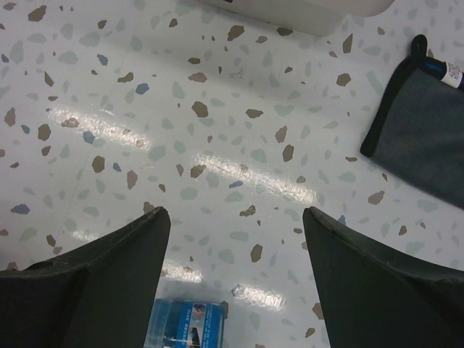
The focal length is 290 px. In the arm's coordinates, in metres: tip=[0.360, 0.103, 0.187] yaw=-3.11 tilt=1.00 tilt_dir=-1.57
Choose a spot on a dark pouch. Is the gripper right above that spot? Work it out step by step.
Dark pouch: pixel (415, 139)
Going straight down, the gripper lands at: (229, 213)
Gap right in the picture ≈ 0.216 m
Gap up in the picture ≈ 0.086 m
Picture right, in the arm's axes = (cos(yaw), sin(yaw)) = (cos(-3.11), sin(-3.11)) = (-1.000, -0.032)
Picture up, in the arm's axes = (-sin(yaw), cos(yaw)) = (0.032, -1.000)
Move = gap right · picture right + gap up · picture up = 0.216 · (-1.000, -0.032) + 0.086 · (0.032, -1.000) = (-0.213, -0.093) m
Target = tip + move = (0.360, 0.103) + (-0.213, -0.093) = (0.147, 0.010) m
Distance to move = √((-0.213)² + (-0.093)²) = 0.232 m
Lined up (within 0.02 m)? 0.232 ≥ 0.02, so no
